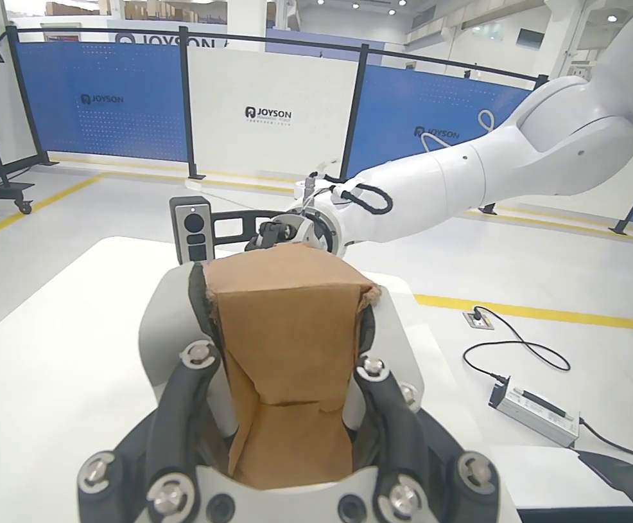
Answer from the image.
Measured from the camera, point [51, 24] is 2.6 meters away.
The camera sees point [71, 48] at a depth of 2.4 meters.
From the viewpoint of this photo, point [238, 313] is 0.1 meters away.
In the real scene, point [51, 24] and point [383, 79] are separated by 3.0 meters, point to point.
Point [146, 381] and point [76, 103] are 3.4 meters apart.
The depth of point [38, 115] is 2.6 meters.
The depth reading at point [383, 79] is 2.6 meters.
